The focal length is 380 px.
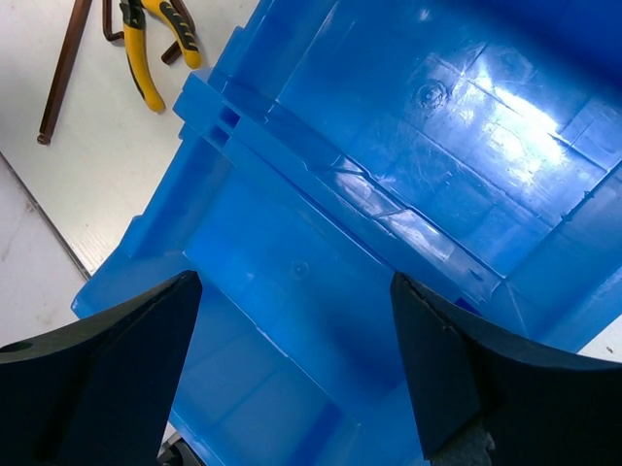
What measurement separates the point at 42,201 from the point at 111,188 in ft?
0.348

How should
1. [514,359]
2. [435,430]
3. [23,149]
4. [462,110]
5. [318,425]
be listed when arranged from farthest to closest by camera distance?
1. [23,149]
2. [318,425]
3. [462,110]
4. [435,430]
5. [514,359]

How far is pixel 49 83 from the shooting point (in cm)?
38.4

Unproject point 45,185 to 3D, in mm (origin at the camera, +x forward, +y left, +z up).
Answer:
(402, 284, 57)

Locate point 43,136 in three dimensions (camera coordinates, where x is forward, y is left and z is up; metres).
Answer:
(0.385, 0.274, 0.105)

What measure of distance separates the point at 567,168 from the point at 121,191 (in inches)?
14.10

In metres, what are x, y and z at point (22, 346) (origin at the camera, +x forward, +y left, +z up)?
(0.077, 0.059, -0.022)

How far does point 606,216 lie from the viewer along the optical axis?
199mm

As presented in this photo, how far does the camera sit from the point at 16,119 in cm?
40.9

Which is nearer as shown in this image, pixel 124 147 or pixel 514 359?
pixel 514 359

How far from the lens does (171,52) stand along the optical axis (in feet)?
1.031

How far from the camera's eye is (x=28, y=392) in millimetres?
60

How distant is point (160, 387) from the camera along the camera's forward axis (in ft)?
0.372

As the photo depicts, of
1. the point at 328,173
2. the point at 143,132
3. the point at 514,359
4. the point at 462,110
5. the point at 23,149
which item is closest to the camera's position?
the point at 514,359

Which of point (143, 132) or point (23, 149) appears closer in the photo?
point (143, 132)

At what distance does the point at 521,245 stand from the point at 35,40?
19.08 inches

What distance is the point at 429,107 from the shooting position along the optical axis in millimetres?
247

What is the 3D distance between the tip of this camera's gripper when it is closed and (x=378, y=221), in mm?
44

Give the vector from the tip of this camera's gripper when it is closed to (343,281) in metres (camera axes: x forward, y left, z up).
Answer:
(0.133, -0.030, -0.015)

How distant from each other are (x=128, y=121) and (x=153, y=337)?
0.991 ft

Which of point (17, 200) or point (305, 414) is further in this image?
point (17, 200)

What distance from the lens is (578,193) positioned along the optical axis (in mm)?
220

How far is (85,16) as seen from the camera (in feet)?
1.157

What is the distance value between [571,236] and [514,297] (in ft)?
0.164

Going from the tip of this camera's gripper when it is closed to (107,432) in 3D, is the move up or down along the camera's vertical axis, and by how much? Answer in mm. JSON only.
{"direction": "down", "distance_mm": 27}

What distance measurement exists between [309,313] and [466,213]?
0.136 metres

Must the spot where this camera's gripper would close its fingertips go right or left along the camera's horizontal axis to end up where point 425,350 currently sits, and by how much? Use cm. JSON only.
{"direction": "right", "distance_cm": 3.9}
